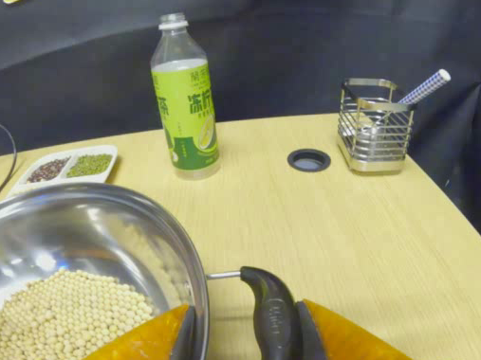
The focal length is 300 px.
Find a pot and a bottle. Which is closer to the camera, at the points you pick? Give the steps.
Pot: pixel (84, 225), depth ≈ 22.3 cm
Bottle: pixel (177, 62), depth ≈ 28.5 cm
Compare the depths: 22.3 < 28.5
Answer: pot
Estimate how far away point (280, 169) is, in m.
0.37
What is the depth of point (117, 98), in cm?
55.8
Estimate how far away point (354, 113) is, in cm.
32.5
